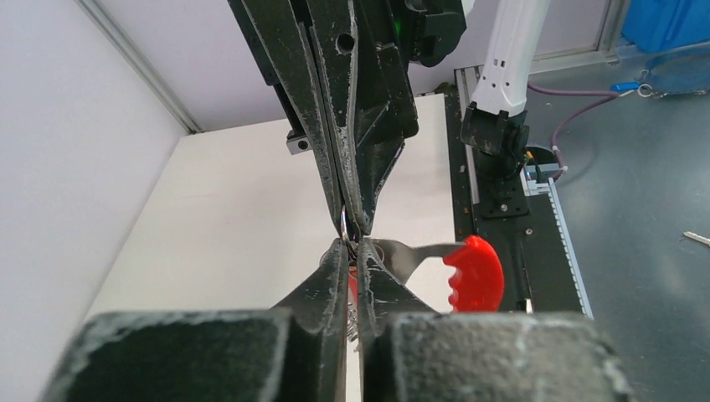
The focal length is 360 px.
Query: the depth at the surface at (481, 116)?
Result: Around 51.2 centimetres.
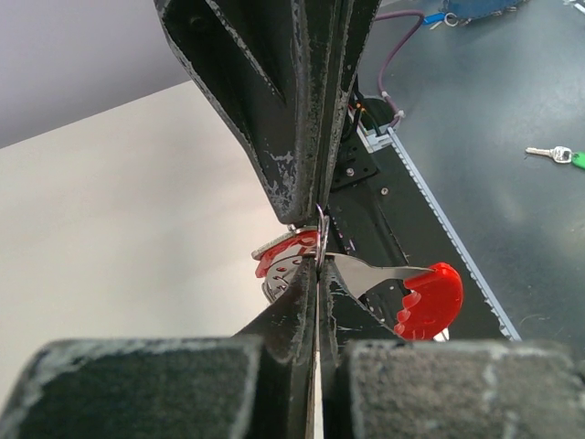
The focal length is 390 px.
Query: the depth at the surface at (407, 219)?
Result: Around 47.3 centimetres.
